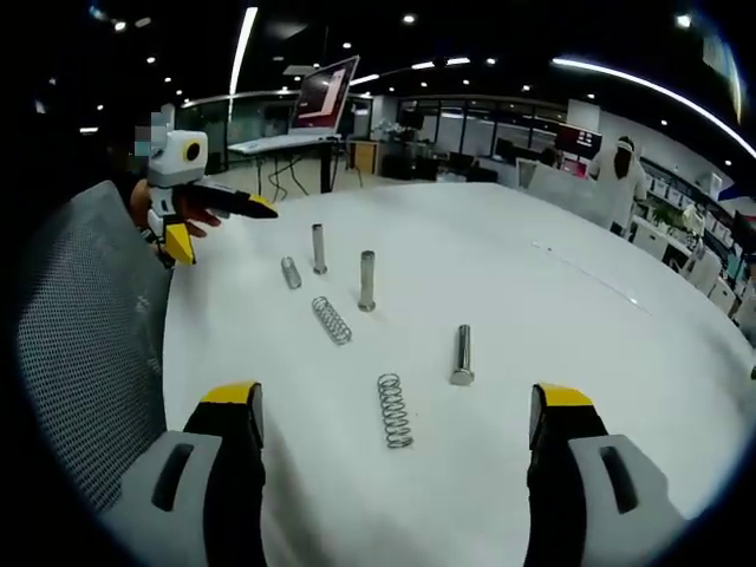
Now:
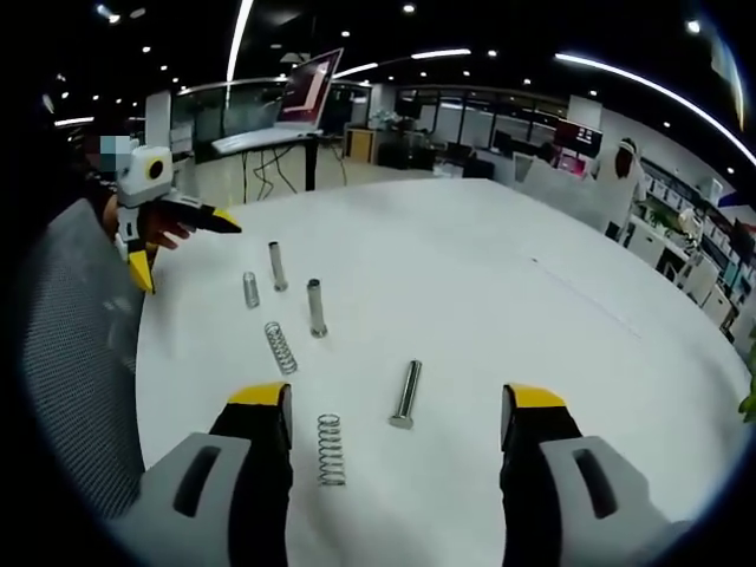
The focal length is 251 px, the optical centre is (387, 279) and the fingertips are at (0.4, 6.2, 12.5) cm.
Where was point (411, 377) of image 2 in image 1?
[464, 338]
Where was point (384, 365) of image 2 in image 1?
[435, 331]
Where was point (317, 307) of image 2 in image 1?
[368, 281]
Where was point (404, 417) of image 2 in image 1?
[466, 371]
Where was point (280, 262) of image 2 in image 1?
[322, 245]
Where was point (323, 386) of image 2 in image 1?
[379, 352]
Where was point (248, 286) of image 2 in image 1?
[288, 269]
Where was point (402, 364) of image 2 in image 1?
[451, 330]
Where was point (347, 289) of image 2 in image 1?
[387, 271]
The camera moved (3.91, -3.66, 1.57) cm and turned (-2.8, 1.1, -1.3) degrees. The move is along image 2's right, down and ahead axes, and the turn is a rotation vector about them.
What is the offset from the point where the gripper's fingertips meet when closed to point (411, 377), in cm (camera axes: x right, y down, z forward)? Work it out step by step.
Match in image 1: (464, 338)
Lens distortion: small
Corrected for the turn = (464, 338) rotated by (2.8, -1.1, 1.3) degrees = (457, 327)
Shift in y = 327 - 377 = -50 px
Pixels from centre = 327 - 279 = 48 px
Depth = (focal length * move down - pixels from centre * move ahead) / shift = (251 * (-3.66) - 48 * 1.57) / (-50) = (-918.66 - 75.36) / (-50) = -994.02 / (-50) = 19.9 cm
Right of the camera ~ 2.1 cm
Down from the camera ~ 8.2 cm
From the fingertips = (right, down, depth) - fingertips = (2.1, 8.2, 19.9) - (0.4, 6.2, 12.5) = (1.7, 2.0, 7.4) cm
Would closing now pinch that exact spot? no
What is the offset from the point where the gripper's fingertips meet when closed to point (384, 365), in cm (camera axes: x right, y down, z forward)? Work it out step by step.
Match in image 1: (435, 331)
Lens distortion: small
Corrected for the turn = (435, 331) rotated by (2.8, -1.1, 1.3) degrees = (429, 319)
Shift in y = 319 - 365 = -46 px
Pixels from centre = 319 - 279 = 40 px
Depth = (focal length * move down - pixels from centre * move ahead) / shift = (251 * (-3.66) - 40 * 1.57) / (-46) = (-918.66 - 62.8) / (-46) = -981.46 / (-46) = 21.3 cm
Right of the camera ~ -0.2 cm
Down from the camera ~ 7.6 cm
From the fingertips = (right, down, depth) - fingertips = (-0.2, 7.6, 21.3) - (0.4, 6.2, 12.5) = (-0.6, 1.4, 8.8) cm
Would closing now pinch that exact spot? no
